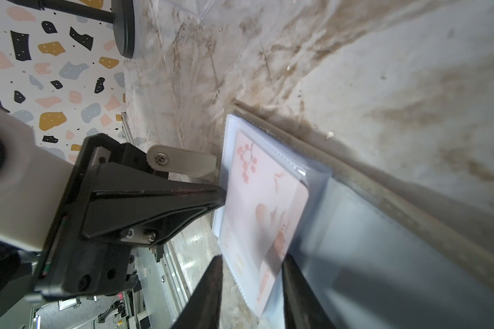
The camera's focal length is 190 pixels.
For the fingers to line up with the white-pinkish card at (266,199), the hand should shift 0.6 cm to the right.
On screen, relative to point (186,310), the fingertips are higher.
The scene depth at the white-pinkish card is 9.4 cm.
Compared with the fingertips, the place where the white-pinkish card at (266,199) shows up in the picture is higher.
